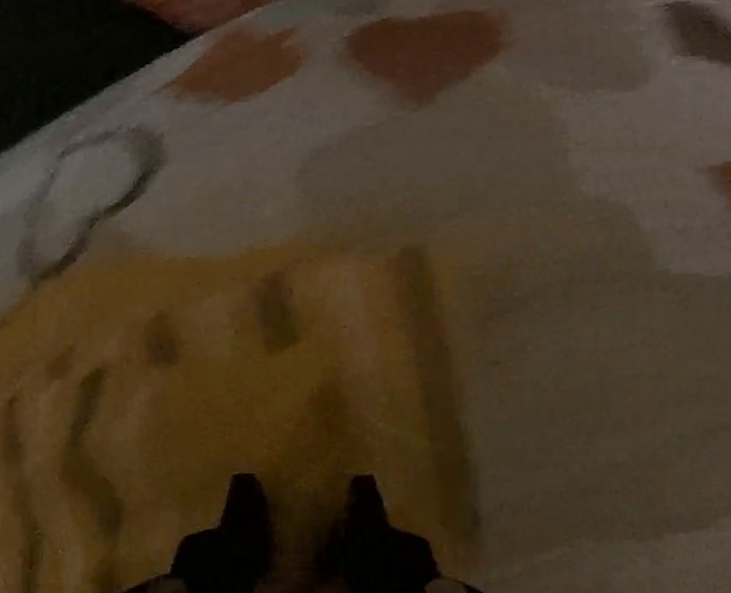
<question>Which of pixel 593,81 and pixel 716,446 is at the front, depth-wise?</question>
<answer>Pixel 716,446.</answer>
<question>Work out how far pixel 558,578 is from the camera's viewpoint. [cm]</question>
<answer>11.8 centimeters.</answer>
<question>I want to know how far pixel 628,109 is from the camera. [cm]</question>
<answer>19.5 centimeters.</answer>
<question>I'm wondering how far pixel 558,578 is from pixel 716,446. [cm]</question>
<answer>6.1 centimeters.</answer>
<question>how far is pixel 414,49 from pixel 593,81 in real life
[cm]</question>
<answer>9.1 centimeters.</answer>
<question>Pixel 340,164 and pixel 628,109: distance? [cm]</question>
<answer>12.8 centimeters.</answer>
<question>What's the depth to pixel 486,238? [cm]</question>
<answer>17.8 centimeters.</answer>
